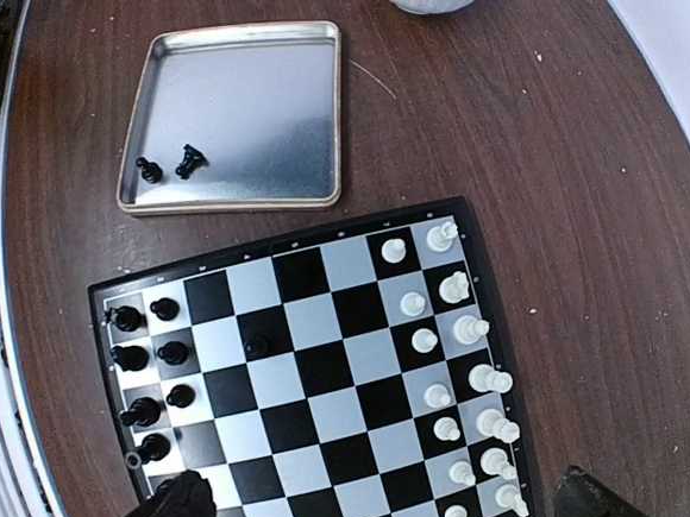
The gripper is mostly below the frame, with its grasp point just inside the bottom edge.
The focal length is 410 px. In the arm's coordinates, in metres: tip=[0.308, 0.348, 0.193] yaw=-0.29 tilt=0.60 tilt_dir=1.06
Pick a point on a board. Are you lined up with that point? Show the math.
Board: at (318, 452)
Spot straight below the gripper: (345, 410)
Error right in the image ~ -0.018 m
Error up in the image ~ -0.028 m
Image right, in the arm's axes = (cos(yaw), sin(yaw)) = (cos(-0.29), sin(-0.29)) = (0.958, -0.286)
Image up, in the arm's axes = (-sin(yaw), cos(yaw)) = (0.286, 0.958)
Move = error right * image right + error up * image up = -0.018 * (0.958, -0.286) + (-0.028) * (0.286, 0.958) = (-0.025, -0.022) m
New position = tip + move = (0.308, 0.348) + (-0.025, -0.022) = (0.283, 0.326) m
Length of the move = sqrt((-0.025)**2 + (-0.022)**2) = 0.033 m
Lined up (within 0.02 m)? 0.033 >= 0.02, so no
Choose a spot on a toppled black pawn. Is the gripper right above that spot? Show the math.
Toppled black pawn: at (154, 448)
Spot straight below the gripper: (345, 410)
Error right in the image ~ -0.128 m
Error up in the image ~ -0.029 m
Image right, in the arm's axes = (cos(yaw), sin(yaw)) = (cos(-0.29), sin(-0.29)) = (0.958, -0.286)
Image up, in the arm's axes = (-sin(yaw), cos(yaw)) = (0.286, 0.958)
Move = error right * image right + error up * image up = -0.128 * (0.958, -0.286) + (-0.029) * (0.286, 0.958) = (-0.131, 0.009) m
New position = tip + move = (0.308, 0.348) + (-0.131, 0.009) = (0.177, 0.357) m
Length of the move = sqrt((-0.131)**2 + 0.009**2) = 0.131 m
Lined up (within 0.02 m)? 0.131 >= 0.02, so no
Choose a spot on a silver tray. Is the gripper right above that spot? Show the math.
Silver tray: at (246, 94)
Spot straight below the gripper: (345, 410)
Error right in the image ~ -0.079 m
Error up in the image ~ 0.238 m
Image right, in the arm's axes = (cos(yaw), sin(yaw)) = (cos(-0.29), sin(-0.29)) = (0.958, -0.286)
Image up, in the arm's axes = (-sin(yaw), cos(yaw)) = (0.286, 0.958)
Move = error right * image right + error up * image up = -0.079 * (0.958, -0.286) + 0.238 * (0.286, 0.958) = (-0.008, 0.251) m
New position = tip + move = (0.308, 0.348) + (-0.008, 0.251) = (0.300, 0.599) m
Length of the move = sqrt((-0.008)**2 + 0.251**2) = 0.251 m
Lined up (within 0.02 m)? 0.251 >= 0.02, so no
